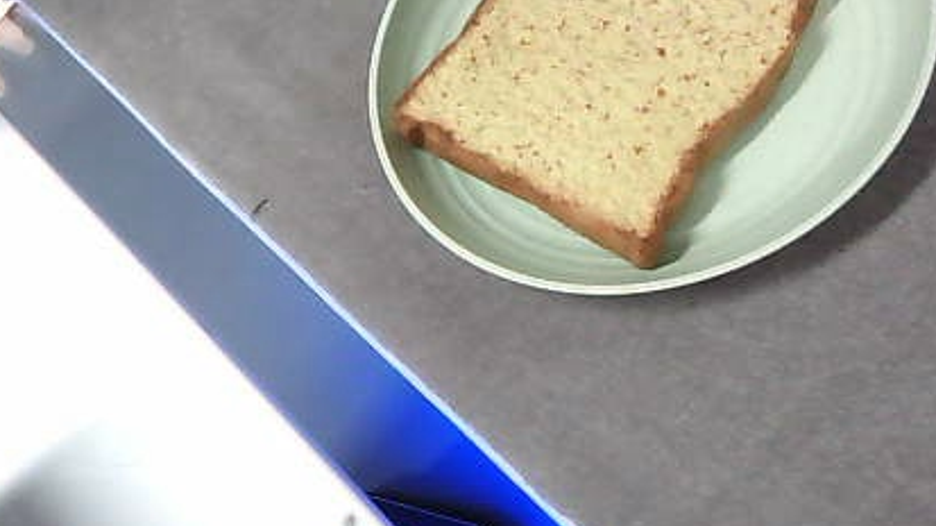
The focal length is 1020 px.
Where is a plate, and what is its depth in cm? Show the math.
Position in the image: (875, 60)
Opposite edges: (370, 64), (934, 64)
Size in the image = 934 - 370 = 564 px
Actual size ≈ 20.4 cm
Distance = focal length · actual size / size in the image = 1020 · 20.4 / 564 = 36.9 cm
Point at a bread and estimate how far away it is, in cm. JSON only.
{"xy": [619, 48], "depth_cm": 37.1}
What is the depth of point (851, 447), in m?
0.32
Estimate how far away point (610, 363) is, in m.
0.36
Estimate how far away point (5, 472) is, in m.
0.44
